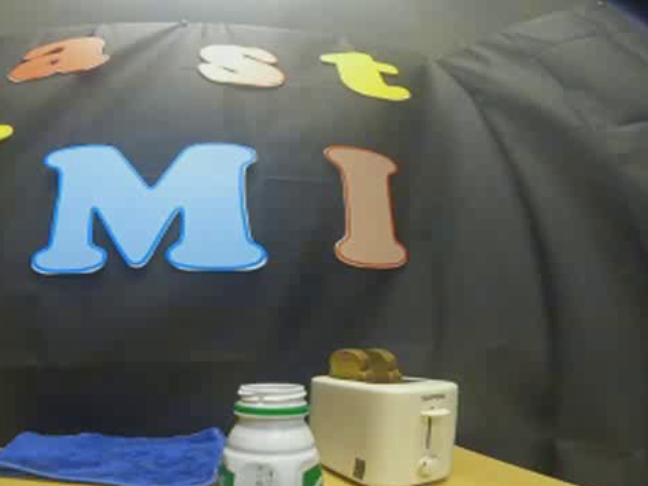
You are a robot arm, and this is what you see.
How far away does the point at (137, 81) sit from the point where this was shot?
Around 75.3 centimetres.
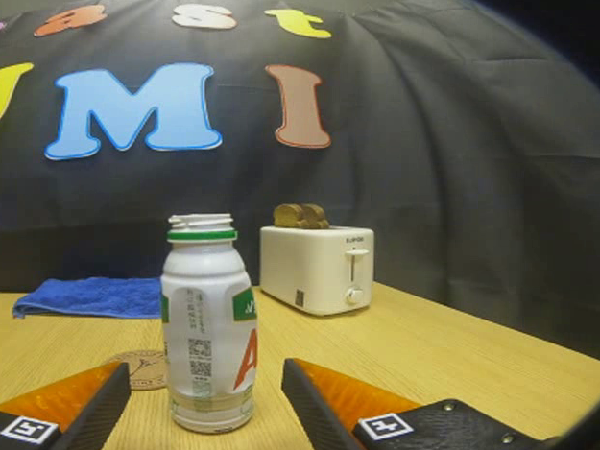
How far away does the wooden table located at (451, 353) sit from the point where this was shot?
Around 30.9 centimetres.
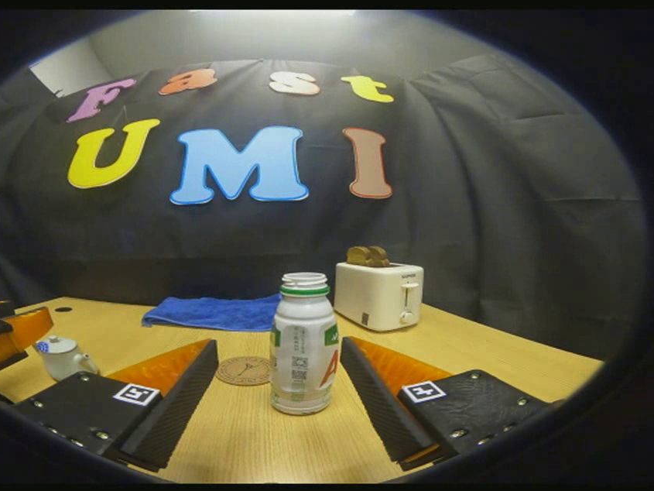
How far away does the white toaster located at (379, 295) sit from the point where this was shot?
Around 44.0 centimetres.
